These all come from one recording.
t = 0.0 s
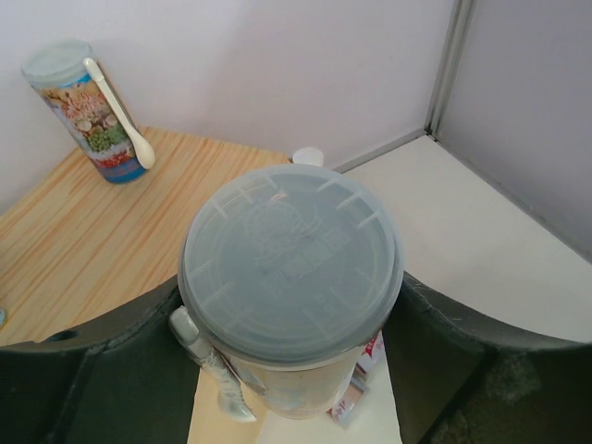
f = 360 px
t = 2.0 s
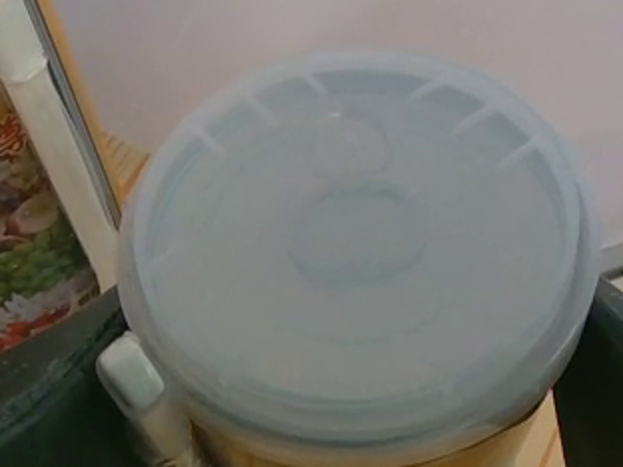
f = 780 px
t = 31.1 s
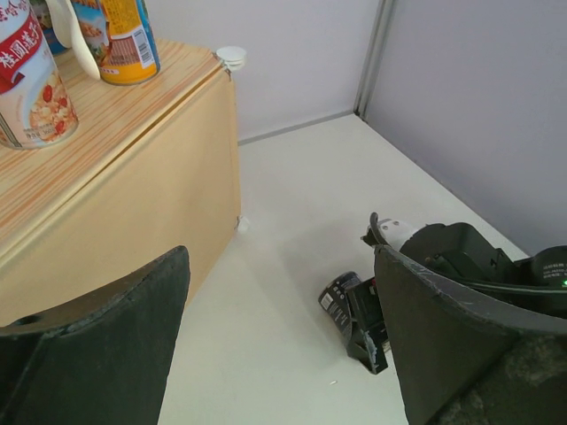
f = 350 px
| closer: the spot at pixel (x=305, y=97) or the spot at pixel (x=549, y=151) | The spot at pixel (x=549, y=151) |
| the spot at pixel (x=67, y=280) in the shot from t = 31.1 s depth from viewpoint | 260 mm |
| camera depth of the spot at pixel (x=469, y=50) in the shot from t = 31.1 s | 659 mm |
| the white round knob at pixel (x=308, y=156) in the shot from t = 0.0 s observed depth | 411 mm |
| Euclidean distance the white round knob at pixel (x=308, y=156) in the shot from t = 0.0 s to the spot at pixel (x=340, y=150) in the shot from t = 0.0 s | 433 mm |
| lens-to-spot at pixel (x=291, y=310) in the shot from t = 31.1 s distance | 531 mm |
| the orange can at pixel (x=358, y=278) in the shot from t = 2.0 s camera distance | 102 mm |
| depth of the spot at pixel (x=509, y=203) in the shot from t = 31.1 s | 697 mm |
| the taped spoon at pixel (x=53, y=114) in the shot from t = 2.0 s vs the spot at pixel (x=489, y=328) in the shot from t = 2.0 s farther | The taped spoon at pixel (x=53, y=114) in the shot from t = 2.0 s |
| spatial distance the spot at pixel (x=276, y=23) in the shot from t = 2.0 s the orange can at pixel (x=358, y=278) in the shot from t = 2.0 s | 284 mm |
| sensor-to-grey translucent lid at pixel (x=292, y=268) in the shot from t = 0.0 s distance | 96 mm |
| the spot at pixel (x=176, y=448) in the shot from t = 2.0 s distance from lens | 110 mm |
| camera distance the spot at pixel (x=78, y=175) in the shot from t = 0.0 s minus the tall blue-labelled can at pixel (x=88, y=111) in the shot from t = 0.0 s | 88 mm |
